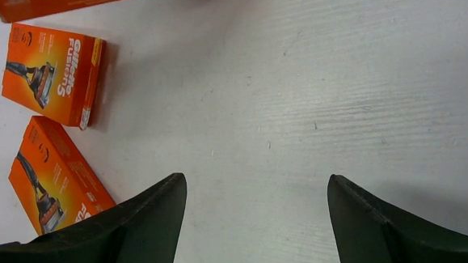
Compared with the fingertips, the orange box near (51, 75) sits off to the side by 23.2 cm to the left.
To be level with the orange box near (51, 75), the gripper must still advance 20.2 cm.
